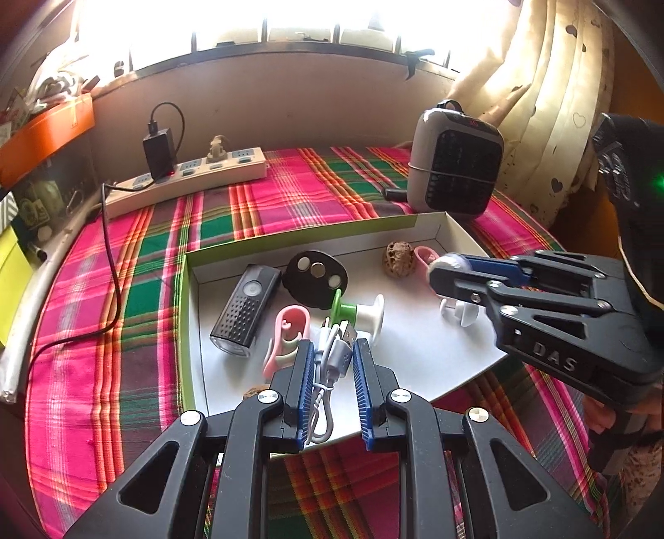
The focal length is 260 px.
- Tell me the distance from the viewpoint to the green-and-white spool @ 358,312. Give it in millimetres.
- Depth: 154 mm.
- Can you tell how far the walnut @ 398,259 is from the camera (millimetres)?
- It's 196 mm away.
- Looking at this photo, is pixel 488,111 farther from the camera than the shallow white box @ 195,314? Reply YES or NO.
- YES
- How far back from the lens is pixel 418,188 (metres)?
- 0.261 m.
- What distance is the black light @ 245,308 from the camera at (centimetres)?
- 15.3 cm.
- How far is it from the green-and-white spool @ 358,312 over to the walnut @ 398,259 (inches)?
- Estimated: 2.6 in.
